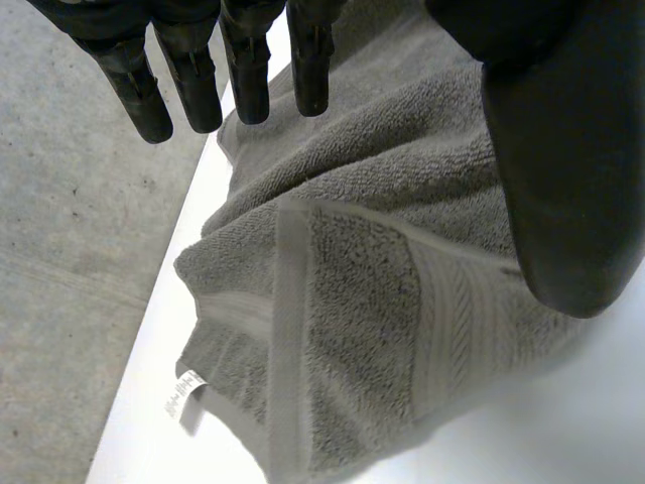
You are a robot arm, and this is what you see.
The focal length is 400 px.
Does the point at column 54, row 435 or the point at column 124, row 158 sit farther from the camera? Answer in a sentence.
The more distant is the point at column 124, row 158.
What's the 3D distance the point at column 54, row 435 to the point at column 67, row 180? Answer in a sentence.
They're about 14.9 inches apart.
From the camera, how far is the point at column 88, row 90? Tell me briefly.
27.6 inches or so.
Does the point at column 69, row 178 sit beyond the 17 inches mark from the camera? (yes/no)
Yes.
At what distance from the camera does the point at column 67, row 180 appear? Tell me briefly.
Close to 24.9 inches.
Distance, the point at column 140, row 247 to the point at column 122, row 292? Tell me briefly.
About 3.4 inches, straight-line.
